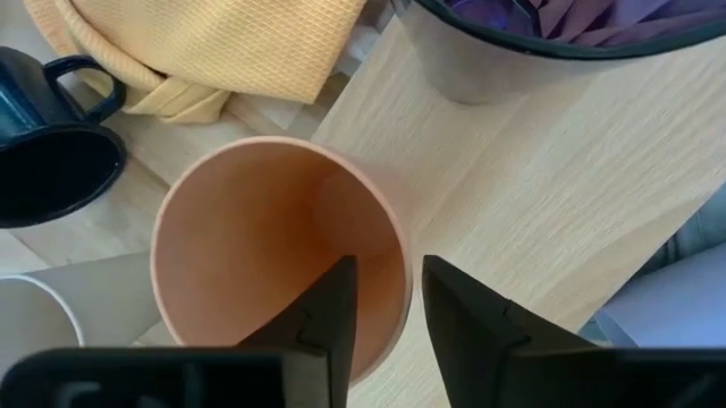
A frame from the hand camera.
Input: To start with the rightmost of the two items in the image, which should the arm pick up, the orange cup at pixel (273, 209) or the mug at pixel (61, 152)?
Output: The orange cup.
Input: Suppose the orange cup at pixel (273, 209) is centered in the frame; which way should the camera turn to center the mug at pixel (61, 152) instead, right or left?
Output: Left.
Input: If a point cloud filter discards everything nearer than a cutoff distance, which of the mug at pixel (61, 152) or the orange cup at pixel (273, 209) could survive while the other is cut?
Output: The mug.
